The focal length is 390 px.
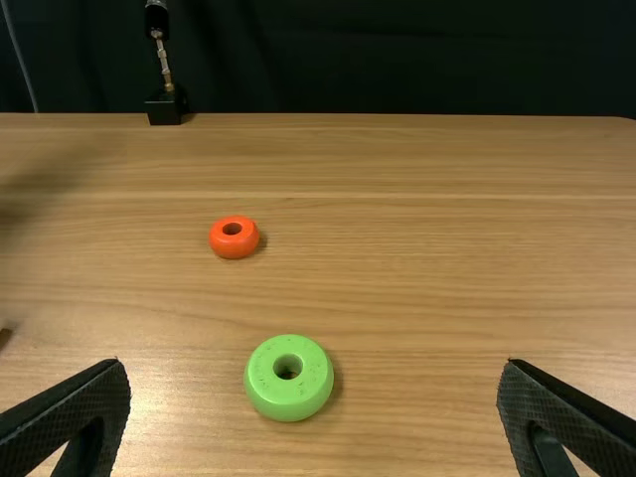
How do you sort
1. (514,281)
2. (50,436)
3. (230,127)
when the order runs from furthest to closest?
(230,127) > (514,281) > (50,436)

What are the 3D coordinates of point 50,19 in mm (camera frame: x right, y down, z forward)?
(-428, -362, 624)

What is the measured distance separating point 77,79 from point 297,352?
70.0cm

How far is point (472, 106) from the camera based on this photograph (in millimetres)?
667

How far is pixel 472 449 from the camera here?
20.9 cm

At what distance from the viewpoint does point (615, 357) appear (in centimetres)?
25.3

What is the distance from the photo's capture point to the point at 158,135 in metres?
0.530

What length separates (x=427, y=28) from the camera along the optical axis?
0.604 meters

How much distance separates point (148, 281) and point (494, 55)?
2.037ft

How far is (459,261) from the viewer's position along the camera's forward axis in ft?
1.074

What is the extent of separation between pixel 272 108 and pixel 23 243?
472 millimetres

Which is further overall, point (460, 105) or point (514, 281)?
point (460, 105)

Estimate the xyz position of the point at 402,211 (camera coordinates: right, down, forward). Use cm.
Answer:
(9.1, -2.9, 38.5)

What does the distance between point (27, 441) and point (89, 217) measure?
36.7 centimetres

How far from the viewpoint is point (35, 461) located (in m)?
0.066

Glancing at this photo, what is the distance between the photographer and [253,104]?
0.703 meters

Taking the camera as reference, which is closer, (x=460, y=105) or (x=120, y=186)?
(x=120, y=186)

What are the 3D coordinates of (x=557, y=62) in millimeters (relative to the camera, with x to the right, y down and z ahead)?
(395, -287, 613)

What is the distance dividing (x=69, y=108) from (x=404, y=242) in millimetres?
695

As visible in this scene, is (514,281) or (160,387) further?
(514,281)

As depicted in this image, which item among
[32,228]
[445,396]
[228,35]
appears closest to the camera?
[445,396]

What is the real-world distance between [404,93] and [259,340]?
55.0 centimetres

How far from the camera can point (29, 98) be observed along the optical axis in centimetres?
65.1
